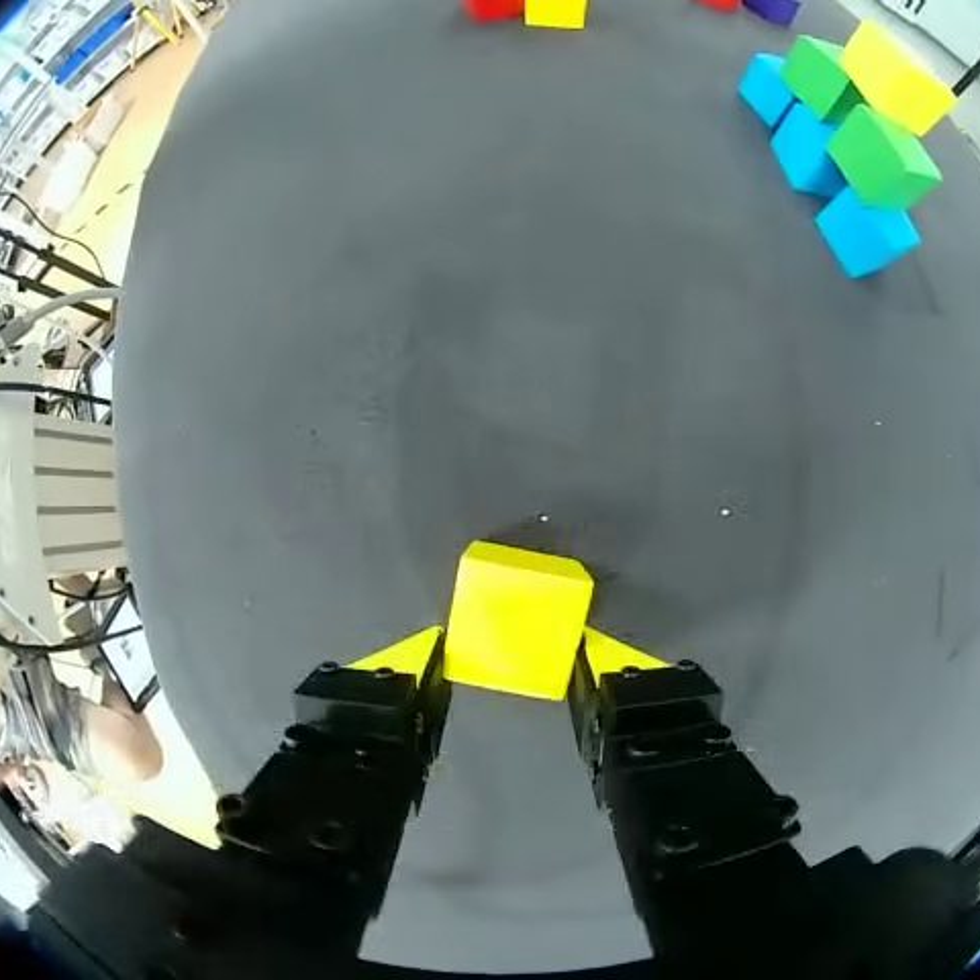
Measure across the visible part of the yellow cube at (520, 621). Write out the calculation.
Physical span ~ 2.9 cm
Endpoints: (452, 608), (582, 634)
Apparent span = sqrt((582 - 452)**2 + (634 - 608)**2) = 133 px
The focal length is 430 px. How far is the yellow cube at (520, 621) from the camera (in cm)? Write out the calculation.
Distance from the camera = focal length * physical span / apparent span = 430 * 2.9 / 133 = 9.4 cm
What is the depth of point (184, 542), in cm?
12.3
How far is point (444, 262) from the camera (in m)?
0.125
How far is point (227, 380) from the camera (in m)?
0.125
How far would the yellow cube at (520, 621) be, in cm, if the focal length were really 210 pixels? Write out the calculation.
Distance from the camera = focal length * physical span / apparent span = 210 * 2.9 / 133 = 4.6 cm
